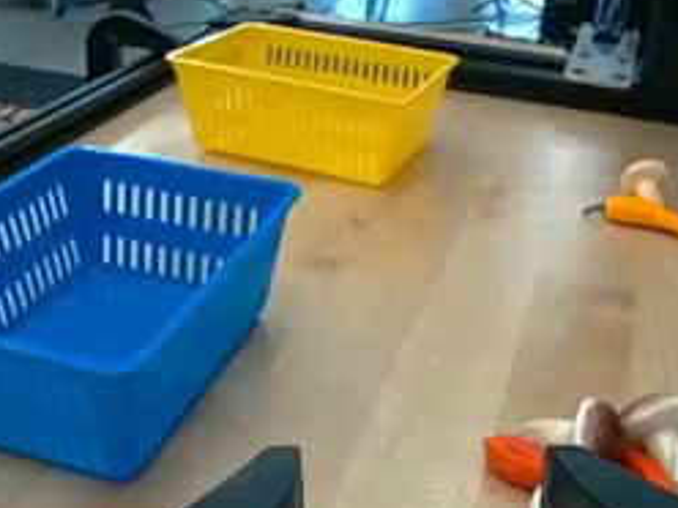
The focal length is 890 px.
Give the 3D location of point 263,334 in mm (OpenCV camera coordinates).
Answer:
(-32, 35, 381)

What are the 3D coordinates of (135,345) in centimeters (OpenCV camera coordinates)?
(-8.4, 3.8, 36.3)

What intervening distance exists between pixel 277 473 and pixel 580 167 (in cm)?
51.7

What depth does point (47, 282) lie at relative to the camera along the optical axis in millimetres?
386

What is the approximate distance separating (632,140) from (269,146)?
0.872 ft

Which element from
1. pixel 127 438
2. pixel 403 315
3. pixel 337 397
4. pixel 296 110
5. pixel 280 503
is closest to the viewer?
pixel 280 503

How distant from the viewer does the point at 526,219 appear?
0.503 meters

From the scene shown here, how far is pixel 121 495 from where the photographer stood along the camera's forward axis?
0.940 ft

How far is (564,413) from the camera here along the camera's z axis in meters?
0.342

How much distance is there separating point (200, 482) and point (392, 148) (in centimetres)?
27.0

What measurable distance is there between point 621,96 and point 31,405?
53.4cm

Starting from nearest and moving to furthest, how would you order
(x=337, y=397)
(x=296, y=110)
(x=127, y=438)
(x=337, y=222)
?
(x=127, y=438) < (x=337, y=397) < (x=337, y=222) < (x=296, y=110)

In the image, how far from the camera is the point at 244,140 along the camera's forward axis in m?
0.545

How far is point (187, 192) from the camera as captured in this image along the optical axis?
1.285 feet

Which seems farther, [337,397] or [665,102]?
[665,102]

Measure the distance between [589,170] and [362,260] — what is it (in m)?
0.204

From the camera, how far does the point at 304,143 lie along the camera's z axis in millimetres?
530

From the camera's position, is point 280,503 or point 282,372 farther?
point 282,372

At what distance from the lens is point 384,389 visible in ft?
1.143

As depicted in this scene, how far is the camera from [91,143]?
566 mm

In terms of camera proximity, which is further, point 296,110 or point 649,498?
point 296,110

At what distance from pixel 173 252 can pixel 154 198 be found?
0.026 m

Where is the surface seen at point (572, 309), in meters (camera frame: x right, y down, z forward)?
(0.109, 0.027, 0.414)
